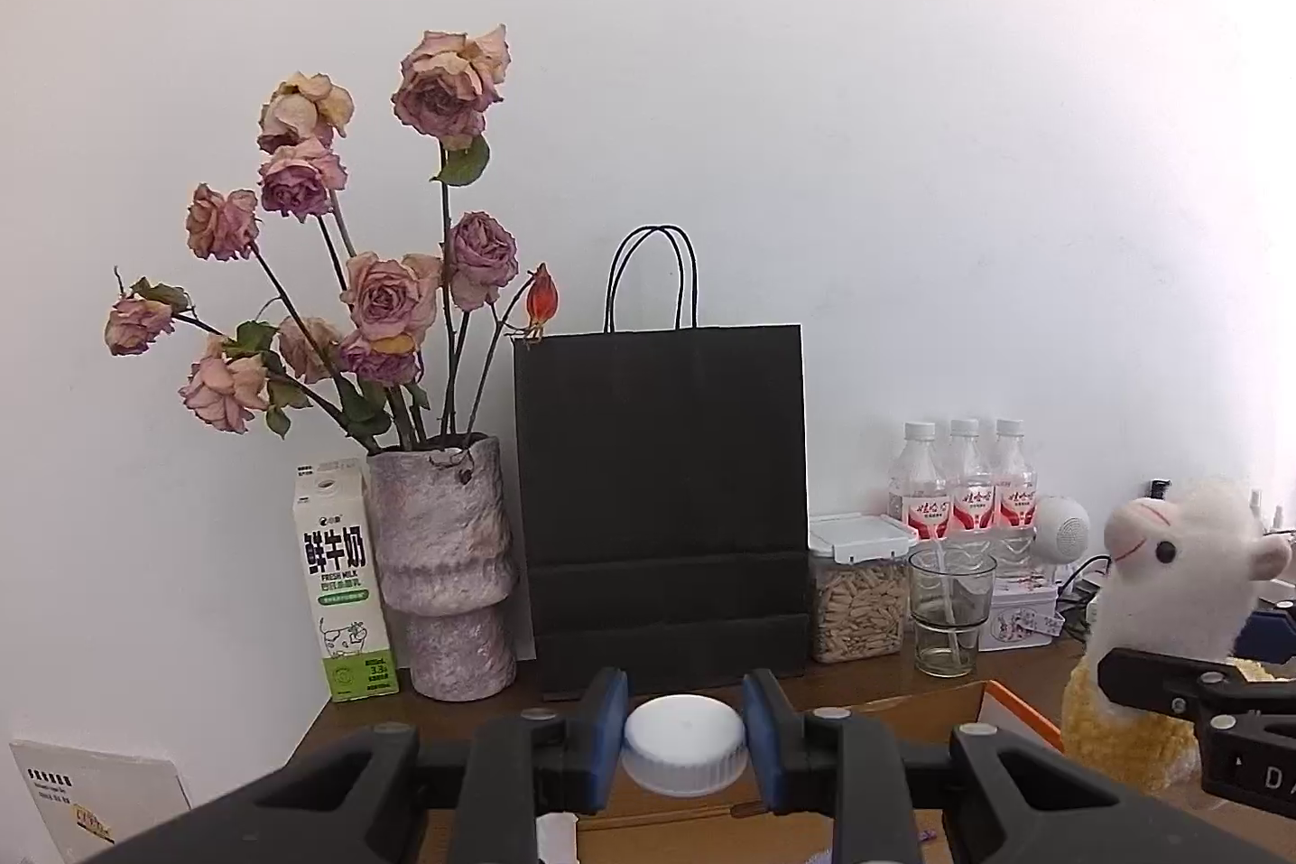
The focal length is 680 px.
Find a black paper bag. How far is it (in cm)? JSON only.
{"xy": [661, 509], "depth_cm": 59.0}
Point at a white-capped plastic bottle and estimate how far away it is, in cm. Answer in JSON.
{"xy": [686, 740], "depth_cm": 11.9}
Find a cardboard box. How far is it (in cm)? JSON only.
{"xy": [1009, 708], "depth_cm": 41.2}
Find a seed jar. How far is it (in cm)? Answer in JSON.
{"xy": [856, 587], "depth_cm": 62.9}
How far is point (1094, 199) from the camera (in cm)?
69.2
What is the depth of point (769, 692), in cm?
12.2
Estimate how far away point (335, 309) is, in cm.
61.1
